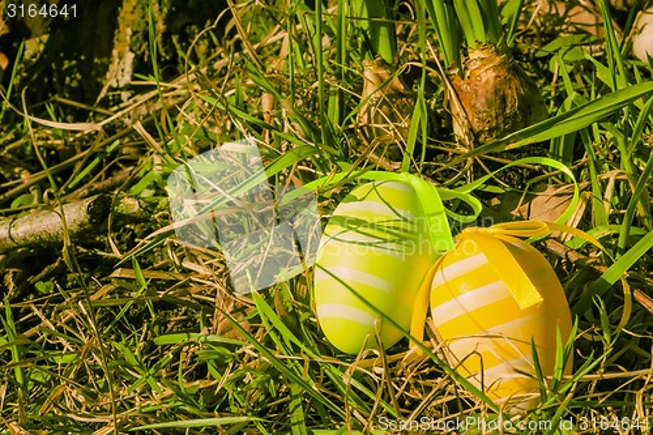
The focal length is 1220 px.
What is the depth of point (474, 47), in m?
0.458
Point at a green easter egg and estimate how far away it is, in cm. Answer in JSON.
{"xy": [372, 265], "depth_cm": 39.5}
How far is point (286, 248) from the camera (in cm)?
45.5
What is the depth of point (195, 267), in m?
0.461
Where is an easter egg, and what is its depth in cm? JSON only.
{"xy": [499, 315], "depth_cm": 38.1}
